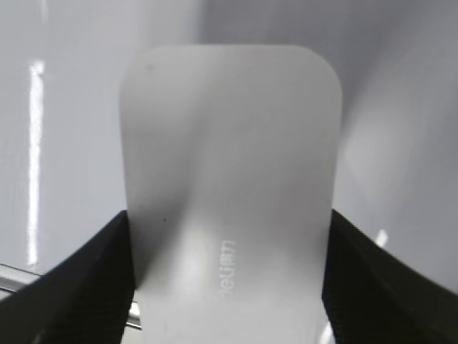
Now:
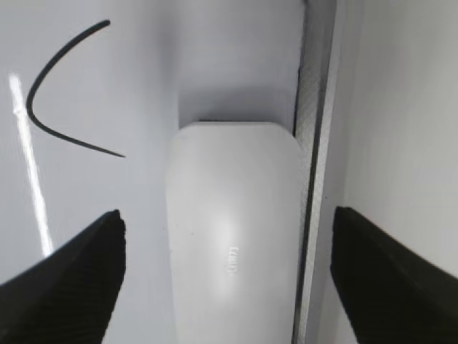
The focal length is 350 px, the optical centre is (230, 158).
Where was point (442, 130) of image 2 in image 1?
out of view
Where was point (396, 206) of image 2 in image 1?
out of view
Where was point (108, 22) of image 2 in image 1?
out of view
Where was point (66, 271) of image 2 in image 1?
on the gripper
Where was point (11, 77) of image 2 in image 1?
out of view
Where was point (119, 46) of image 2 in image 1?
out of view
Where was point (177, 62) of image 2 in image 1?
out of view
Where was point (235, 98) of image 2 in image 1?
out of view
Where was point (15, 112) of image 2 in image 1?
out of view
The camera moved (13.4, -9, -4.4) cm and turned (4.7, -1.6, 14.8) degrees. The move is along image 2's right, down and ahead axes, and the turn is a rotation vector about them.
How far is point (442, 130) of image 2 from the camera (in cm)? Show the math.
In image 1: out of view, so can't triangulate
Depth ~ 18.1 cm
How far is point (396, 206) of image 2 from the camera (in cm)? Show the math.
In image 1: out of view, so can't triangulate
Depth ~ 19.6 cm
